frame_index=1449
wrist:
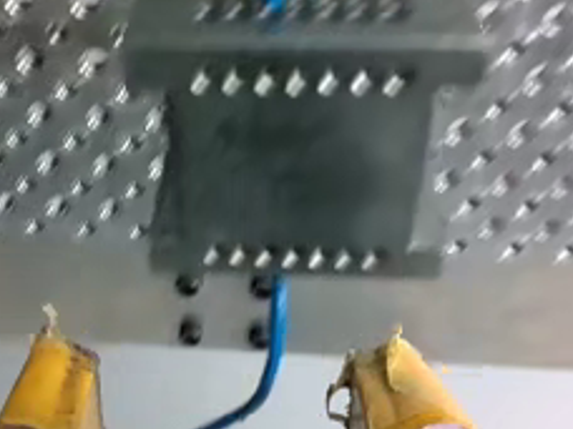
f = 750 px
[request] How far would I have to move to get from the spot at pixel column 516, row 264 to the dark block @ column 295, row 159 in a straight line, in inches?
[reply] 8 inches
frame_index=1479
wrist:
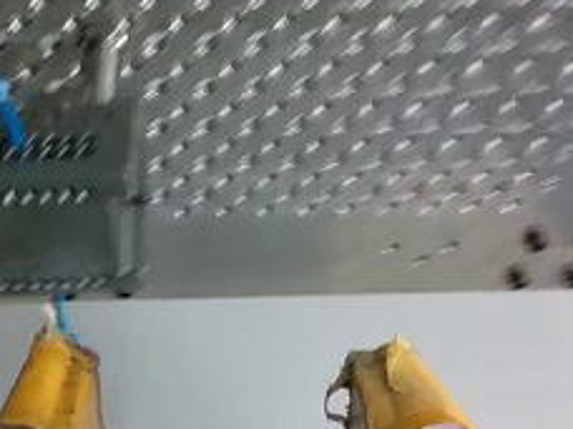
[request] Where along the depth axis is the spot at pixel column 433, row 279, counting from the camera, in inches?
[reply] 17 inches
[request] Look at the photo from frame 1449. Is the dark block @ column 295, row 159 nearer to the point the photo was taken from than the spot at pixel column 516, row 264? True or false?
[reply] true
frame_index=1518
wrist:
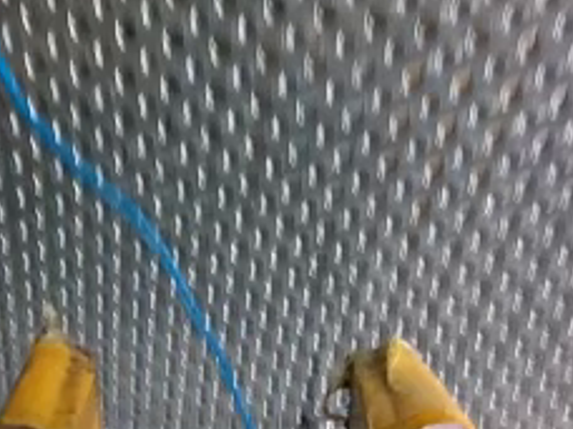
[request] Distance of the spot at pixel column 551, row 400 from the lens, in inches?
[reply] 17 inches
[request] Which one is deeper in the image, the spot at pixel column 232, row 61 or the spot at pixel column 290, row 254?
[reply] the spot at pixel column 290, row 254
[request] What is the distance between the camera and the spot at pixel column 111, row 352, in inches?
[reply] 17 inches
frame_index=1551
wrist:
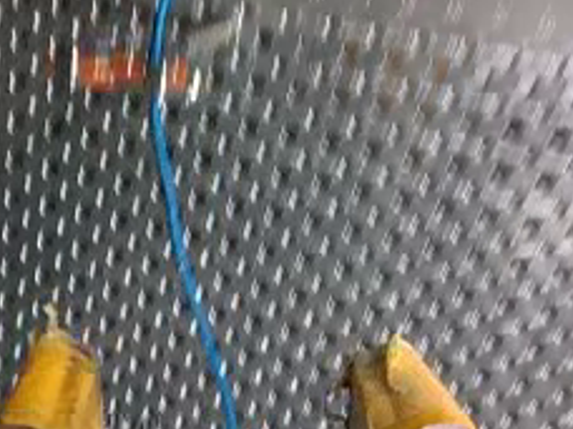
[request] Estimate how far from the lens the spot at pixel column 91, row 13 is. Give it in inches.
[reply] 14 inches
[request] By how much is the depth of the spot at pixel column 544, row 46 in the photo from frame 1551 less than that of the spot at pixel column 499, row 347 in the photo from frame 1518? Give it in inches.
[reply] 2 inches
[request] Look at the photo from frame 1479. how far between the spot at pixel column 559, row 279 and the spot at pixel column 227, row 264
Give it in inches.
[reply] 7 inches
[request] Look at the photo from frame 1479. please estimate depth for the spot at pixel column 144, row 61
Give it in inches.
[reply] 12 inches
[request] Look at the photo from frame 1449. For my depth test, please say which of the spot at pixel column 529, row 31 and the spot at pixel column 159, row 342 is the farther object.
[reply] the spot at pixel column 159, row 342
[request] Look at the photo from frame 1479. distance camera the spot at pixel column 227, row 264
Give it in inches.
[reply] 16 inches
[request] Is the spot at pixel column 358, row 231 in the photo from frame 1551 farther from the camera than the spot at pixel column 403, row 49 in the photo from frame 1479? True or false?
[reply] true
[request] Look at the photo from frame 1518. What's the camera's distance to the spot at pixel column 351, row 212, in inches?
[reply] 14 inches
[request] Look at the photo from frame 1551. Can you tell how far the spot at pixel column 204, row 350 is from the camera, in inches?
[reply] 16 inches
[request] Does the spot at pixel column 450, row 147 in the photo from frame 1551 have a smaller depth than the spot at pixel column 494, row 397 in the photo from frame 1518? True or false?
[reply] true
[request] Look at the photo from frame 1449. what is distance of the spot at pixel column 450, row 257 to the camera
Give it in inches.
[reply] 12 inches
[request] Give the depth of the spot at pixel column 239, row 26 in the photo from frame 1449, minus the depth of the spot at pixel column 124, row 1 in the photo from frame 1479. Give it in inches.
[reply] -7 inches
